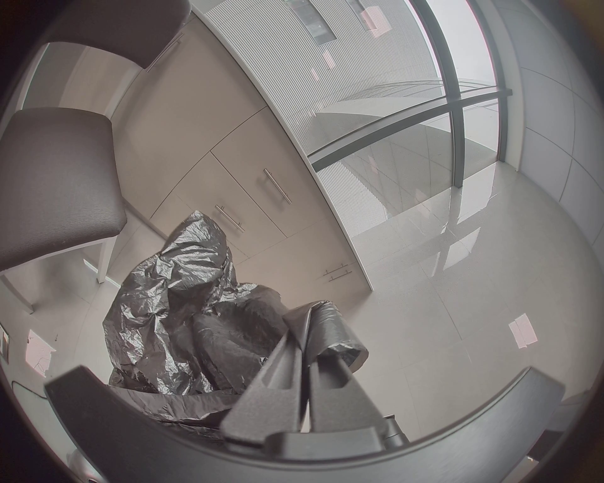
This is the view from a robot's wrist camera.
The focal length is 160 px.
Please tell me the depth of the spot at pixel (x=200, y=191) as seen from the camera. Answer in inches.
Looks like 19.9 inches.
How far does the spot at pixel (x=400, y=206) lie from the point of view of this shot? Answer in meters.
Looks like 1.237 meters.
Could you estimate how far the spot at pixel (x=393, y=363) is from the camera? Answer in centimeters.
Roughly 73.8 centimeters from the viewpoint.
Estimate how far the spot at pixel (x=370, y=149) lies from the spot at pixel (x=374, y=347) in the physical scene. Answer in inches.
They're about 49.4 inches apart.
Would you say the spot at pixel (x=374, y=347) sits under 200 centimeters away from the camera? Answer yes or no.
Yes
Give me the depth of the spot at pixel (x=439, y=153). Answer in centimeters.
The spot at pixel (x=439, y=153) sits about 90.9 centimeters away.
